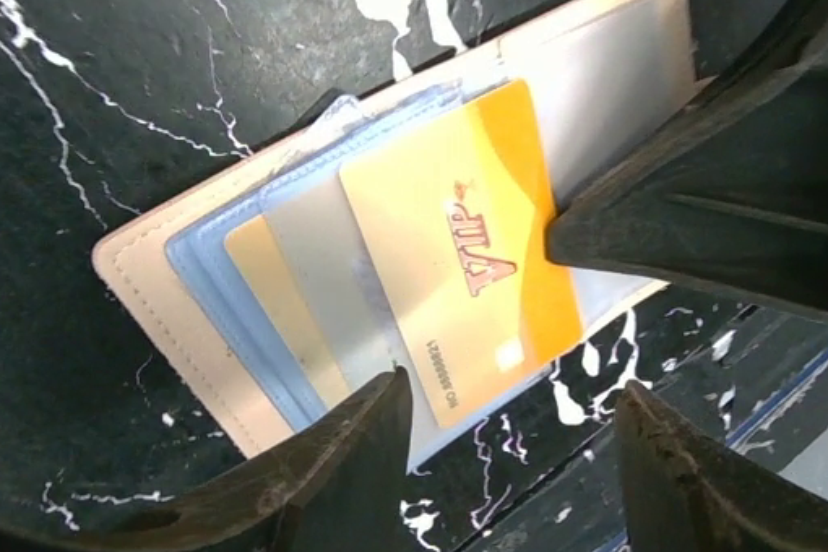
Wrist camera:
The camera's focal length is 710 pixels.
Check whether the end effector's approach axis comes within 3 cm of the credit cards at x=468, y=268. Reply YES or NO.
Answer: YES.
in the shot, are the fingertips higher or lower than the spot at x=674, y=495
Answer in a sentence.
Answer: In the shot, the fingertips appear higher than the spot at x=674, y=495.
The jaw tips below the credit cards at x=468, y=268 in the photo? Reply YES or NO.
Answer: YES.
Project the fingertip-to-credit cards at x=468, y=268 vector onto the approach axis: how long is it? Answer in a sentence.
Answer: It's 4.3 cm.
